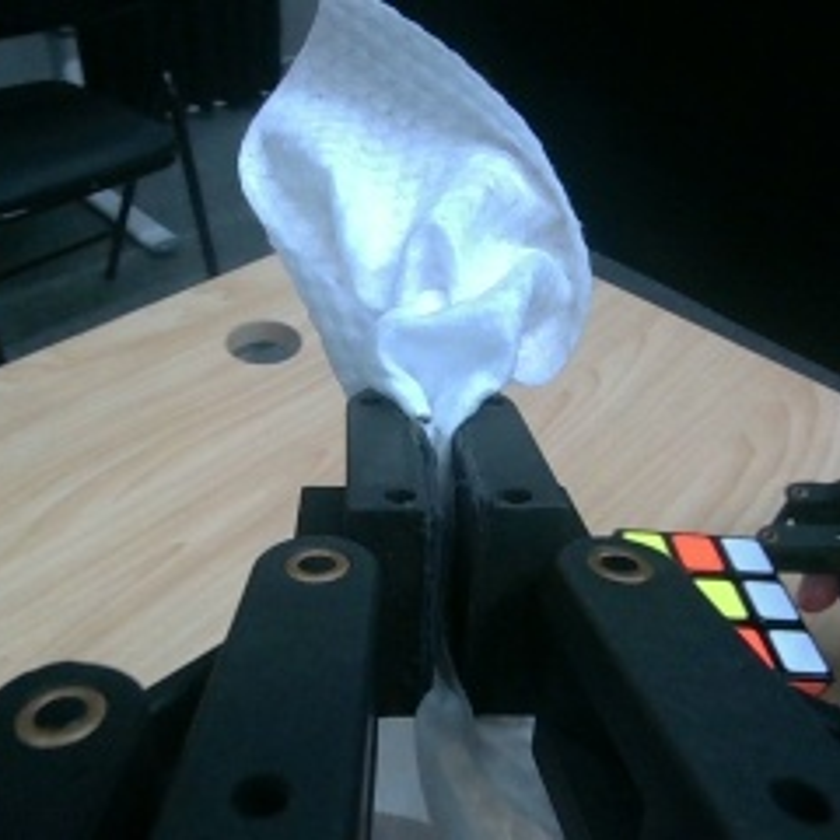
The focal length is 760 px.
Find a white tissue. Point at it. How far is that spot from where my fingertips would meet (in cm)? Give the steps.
Where the fingertips would meet: at (418, 471), depth ≈ 11.4 cm
White tissue: at (397, 176), depth ≈ 11.8 cm
Forward = object depth − fingertip depth = 11.8 − 11.4 = 0.4 cm
Right of the fingertips ≈ -0.3 cm
Down from the fingertips ≈ -4.5 cm
Total distance = √(forward² + right² + down²) = √(0.4² + (-0.3)² + (-4.5)²) = 4.5 cm
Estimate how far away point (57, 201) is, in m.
1.090
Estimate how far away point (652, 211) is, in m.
1.072
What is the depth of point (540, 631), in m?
0.079
